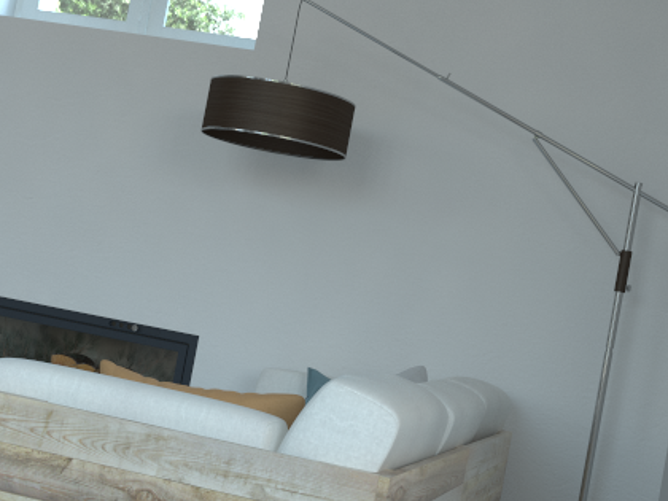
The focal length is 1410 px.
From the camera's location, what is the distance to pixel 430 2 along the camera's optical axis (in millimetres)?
4833

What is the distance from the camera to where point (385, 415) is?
98.5 inches

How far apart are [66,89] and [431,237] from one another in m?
1.45

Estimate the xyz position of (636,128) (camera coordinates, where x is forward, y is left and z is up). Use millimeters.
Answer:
(4645, -987, 400)

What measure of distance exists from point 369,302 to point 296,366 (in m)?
0.33

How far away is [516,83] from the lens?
4741mm

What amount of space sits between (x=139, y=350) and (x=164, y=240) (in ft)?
1.31

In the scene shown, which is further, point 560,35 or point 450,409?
point 560,35

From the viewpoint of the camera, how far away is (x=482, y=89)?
4764 mm

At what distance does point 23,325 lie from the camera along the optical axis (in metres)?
5.08

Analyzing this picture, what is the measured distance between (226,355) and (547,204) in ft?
3.97

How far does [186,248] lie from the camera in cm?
495

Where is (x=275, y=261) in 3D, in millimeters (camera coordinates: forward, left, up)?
(4871, 201, -38)

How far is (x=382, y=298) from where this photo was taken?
4.78 metres

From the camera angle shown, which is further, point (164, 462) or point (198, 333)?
point (198, 333)

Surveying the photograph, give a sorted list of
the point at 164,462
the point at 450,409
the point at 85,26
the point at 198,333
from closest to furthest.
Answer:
the point at 164,462
the point at 450,409
the point at 198,333
the point at 85,26

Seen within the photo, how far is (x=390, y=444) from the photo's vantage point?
250 cm

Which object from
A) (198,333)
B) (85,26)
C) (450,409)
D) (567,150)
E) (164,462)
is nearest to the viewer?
(164,462)

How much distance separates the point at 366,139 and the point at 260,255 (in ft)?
1.78

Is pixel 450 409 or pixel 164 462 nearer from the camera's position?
pixel 164 462

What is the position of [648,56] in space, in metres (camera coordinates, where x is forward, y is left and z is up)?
(4.66, -1.03, 0.64)

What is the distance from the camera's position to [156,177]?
499cm

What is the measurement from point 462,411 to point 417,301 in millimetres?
1428
